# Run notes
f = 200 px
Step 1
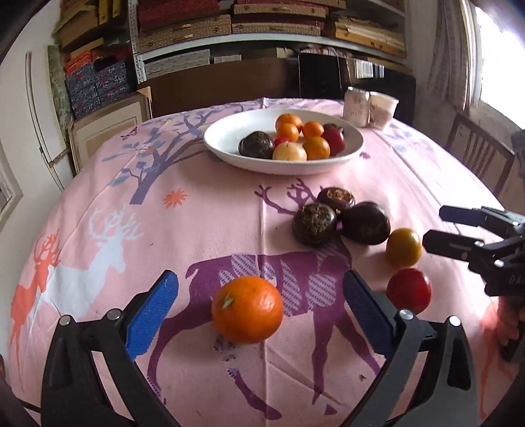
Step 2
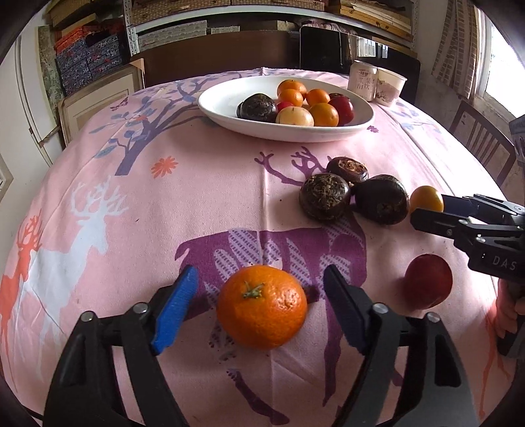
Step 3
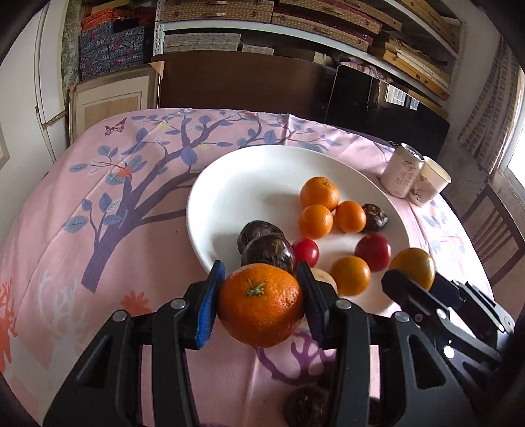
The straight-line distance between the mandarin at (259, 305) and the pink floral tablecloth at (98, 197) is 25.5 centimeters.
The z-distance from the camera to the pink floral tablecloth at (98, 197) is 20.5 centimeters.
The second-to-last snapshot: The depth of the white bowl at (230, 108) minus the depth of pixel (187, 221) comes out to 12.1 centimeters.
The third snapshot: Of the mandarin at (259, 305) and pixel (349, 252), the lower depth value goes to the mandarin at (259, 305).
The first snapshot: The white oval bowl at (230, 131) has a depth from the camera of 33.8 centimeters.
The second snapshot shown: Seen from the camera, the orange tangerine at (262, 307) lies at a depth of 8.1 centimeters.
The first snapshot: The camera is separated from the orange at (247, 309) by 10.1 centimeters.
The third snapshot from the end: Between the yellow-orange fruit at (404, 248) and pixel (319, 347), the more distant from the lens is the yellow-orange fruit at (404, 248).
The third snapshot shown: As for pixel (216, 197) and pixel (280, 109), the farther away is pixel (280, 109).
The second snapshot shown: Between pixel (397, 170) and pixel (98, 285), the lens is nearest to pixel (98, 285).
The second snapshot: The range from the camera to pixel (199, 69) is 84.1 centimeters.
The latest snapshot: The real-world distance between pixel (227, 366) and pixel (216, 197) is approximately 16.7 centimeters.
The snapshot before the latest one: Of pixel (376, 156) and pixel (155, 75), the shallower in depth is pixel (376, 156).
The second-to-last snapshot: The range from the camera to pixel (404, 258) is 12.9 centimeters.
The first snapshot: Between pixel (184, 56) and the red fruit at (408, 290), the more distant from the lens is pixel (184, 56).
